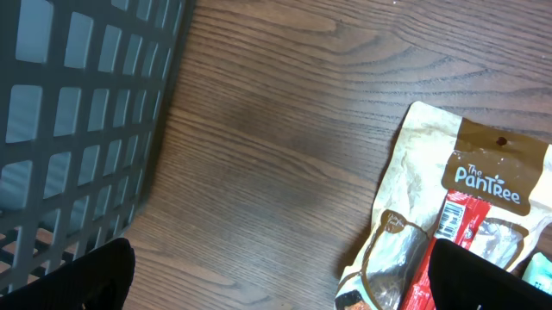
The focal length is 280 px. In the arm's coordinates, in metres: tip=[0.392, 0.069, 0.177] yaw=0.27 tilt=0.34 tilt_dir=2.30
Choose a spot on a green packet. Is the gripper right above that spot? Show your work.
Green packet: at (537, 275)
Where the gripper would land: (304, 163)
Error right in the image: about 0.202 m
Error up in the image: about -0.086 m
Image right, in the arm's axes = (cos(yaw), sin(yaw)) = (cos(0.27), sin(0.27)) = (0.964, 0.267)
Image up, in the arm's axes = (-sin(yaw), cos(yaw)) = (-0.267, 0.964)
Move = error right * image right + error up * image up = 0.202 * (0.964, 0.267) + (-0.086) * (-0.267, 0.964) = (0.218, -0.029) m
Target = tip + move = (0.392, 0.069) + (0.218, -0.029) = (0.610, 0.040) m
Distance to move = sqrt(0.218^2 + (-0.029)^2) = 0.220 m
Lined up (within 0.02 m)? 0.220 >= 0.02, so no
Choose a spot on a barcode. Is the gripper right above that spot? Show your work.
Barcode: at (453, 210)
Where the gripper would land: (304, 163)
Error right in the image: about 0.123 m
Error up in the image: about -0.028 m
Image right, in the arm's axes = (cos(yaw), sin(yaw)) = (cos(0.27), sin(0.27)) = (0.964, 0.267)
Image up, in the arm's axes = (-sin(yaw), cos(yaw)) = (-0.267, 0.964)
Move = error right * image right + error up * image up = 0.123 * (0.964, 0.267) + (-0.028) * (-0.267, 0.964) = (0.126, 0.006) m
Target = tip + move = (0.392, 0.069) + (0.126, 0.006) = (0.518, 0.075) m
Distance to move = sqrt(0.126^2 + 0.006^2) = 0.126 m
Lined up (within 0.02 m)? 0.126 >= 0.02, so no
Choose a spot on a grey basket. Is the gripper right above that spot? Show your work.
Grey basket: at (89, 50)
Where the gripper would land: (304, 163)
Error right in the image: about -0.102 m
Error up in the image: about 0.078 m
Image right, in the arm's axes = (cos(yaw), sin(yaw)) = (cos(0.27), sin(0.27)) = (0.964, 0.267)
Image up, in the arm's axes = (-sin(yaw), cos(yaw)) = (-0.267, 0.964)
Move = error right * image right + error up * image up = -0.102 * (0.964, 0.267) + 0.078 * (-0.267, 0.964) = (-0.119, 0.048) m
Target = tip + move = (0.392, 0.069) + (-0.119, 0.048) = (0.273, 0.117) m
Distance to move = sqrt((-0.119)^2 + 0.048^2) = 0.128 m
Lined up (within 0.02 m)? 0.128 >= 0.02, so no
